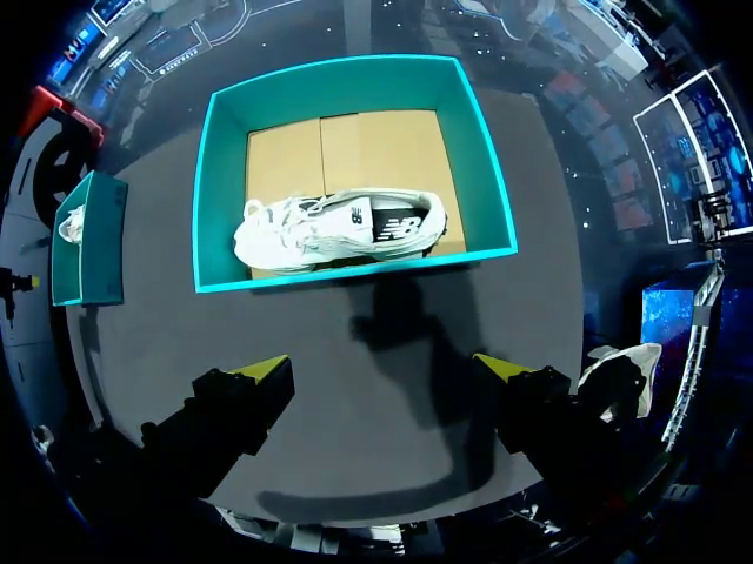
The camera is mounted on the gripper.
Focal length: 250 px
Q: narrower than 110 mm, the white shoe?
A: yes
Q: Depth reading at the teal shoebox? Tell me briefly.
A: Somewhere near 263 mm.
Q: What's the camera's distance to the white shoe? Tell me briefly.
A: Around 275 mm.
